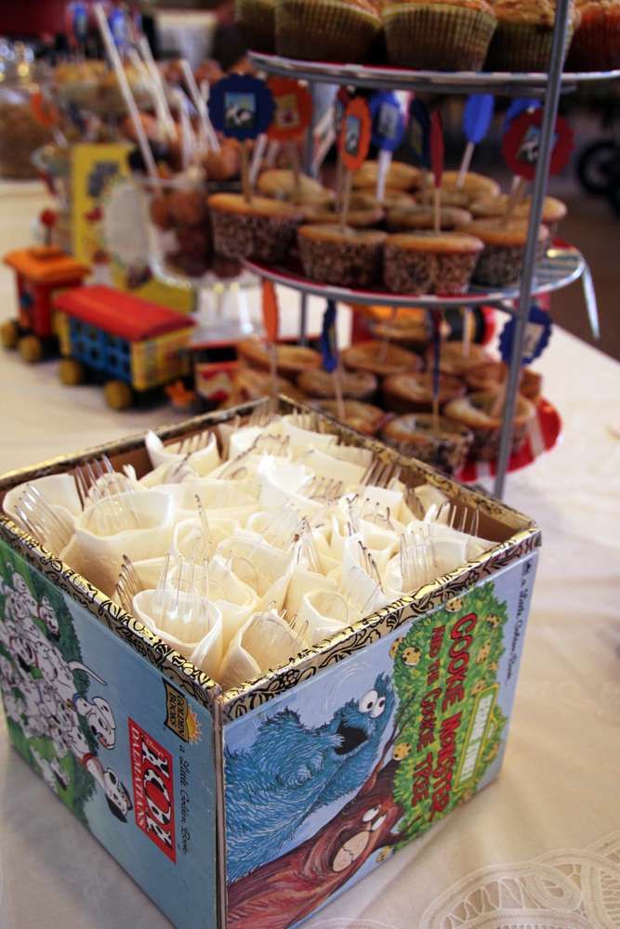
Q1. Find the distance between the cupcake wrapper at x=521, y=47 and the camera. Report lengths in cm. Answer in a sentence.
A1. Judging by eye, the cupcake wrapper at x=521, y=47 is 92.2 cm from the camera.

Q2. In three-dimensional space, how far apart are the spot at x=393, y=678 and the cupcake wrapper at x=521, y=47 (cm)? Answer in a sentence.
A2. A straight line from the spot at x=393, y=678 to the cupcake wrapper at x=521, y=47 would be 45.3 cm long.

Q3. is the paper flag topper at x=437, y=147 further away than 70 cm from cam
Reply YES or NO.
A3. YES

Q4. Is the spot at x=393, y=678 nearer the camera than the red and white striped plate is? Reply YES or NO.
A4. YES

